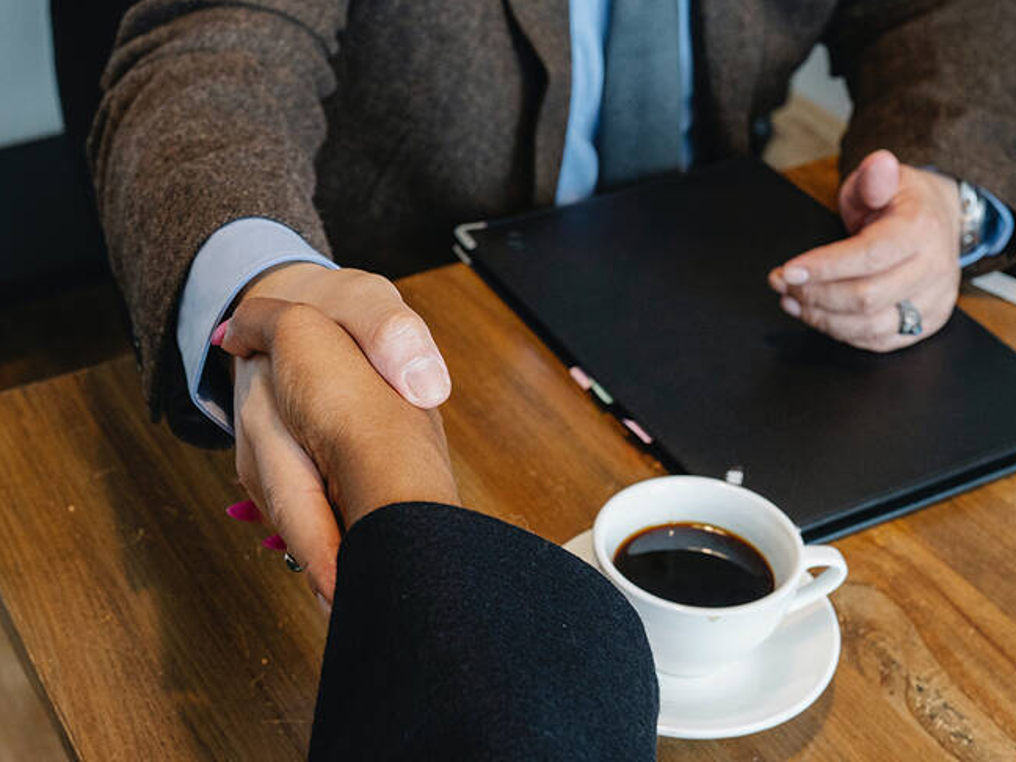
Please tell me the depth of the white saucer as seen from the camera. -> 0.87 metres
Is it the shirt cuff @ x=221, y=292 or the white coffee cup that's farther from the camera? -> The shirt cuff
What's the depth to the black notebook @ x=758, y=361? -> 1.06 metres
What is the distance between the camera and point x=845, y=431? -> 1.01 metres
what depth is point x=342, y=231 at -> 1.42 metres
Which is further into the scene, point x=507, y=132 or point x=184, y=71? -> Point x=507, y=132
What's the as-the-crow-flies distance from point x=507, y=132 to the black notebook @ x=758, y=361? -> 0.36 metres
